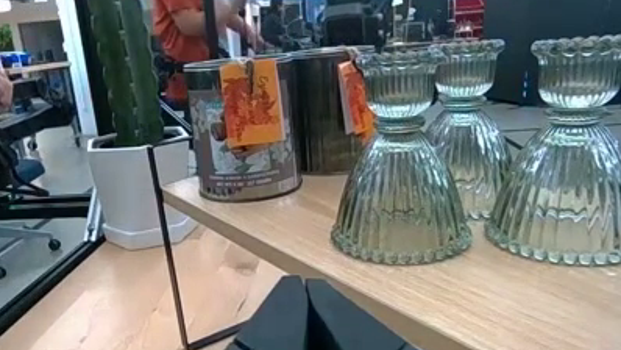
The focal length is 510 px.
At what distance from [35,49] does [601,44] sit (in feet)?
17.488

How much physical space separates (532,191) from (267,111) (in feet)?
0.529

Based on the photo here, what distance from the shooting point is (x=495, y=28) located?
209.64 inches

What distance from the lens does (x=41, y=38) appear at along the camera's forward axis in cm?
469.6

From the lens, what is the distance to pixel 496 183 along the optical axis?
0.933 feet

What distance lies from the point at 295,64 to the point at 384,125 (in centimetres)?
12.8

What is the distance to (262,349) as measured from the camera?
2.75 inches

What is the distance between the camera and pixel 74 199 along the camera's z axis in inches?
31.85

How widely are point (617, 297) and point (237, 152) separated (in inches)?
8.65

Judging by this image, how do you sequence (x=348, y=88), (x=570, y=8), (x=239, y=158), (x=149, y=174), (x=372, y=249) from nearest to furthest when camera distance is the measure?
(x=372, y=249)
(x=239, y=158)
(x=348, y=88)
(x=149, y=174)
(x=570, y=8)

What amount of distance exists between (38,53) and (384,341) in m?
5.421

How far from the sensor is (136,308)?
0.496 metres

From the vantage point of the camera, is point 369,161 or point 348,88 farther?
point 348,88

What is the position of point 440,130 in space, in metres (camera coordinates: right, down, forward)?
(0.072, -0.024, 0.296)

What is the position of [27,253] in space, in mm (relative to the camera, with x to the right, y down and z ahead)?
(-1549, 427, 2603)

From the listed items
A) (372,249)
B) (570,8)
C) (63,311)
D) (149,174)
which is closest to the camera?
(372,249)

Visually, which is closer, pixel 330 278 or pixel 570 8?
pixel 330 278

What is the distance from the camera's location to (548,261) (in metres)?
0.233

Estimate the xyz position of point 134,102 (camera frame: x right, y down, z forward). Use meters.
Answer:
(-0.219, -0.090, 0.621)

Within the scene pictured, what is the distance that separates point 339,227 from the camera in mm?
271

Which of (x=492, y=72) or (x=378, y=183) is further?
(x=492, y=72)

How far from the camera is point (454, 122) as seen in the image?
0.970 feet

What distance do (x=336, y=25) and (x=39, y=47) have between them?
4.972 meters
